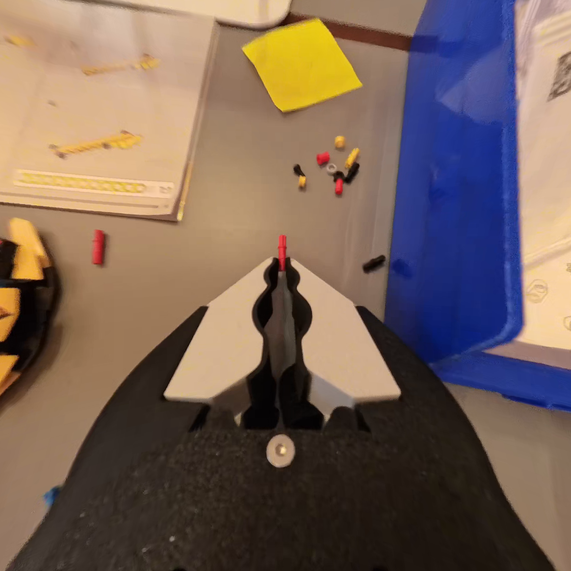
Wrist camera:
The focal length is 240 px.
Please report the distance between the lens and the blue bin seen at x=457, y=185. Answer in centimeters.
9.4 cm
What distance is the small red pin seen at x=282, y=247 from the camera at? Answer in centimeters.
15.2 cm
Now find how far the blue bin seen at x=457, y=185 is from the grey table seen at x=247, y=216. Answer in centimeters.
12.3 cm
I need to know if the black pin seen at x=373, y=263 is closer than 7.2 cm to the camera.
nope
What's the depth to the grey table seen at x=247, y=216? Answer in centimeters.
17.2 cm
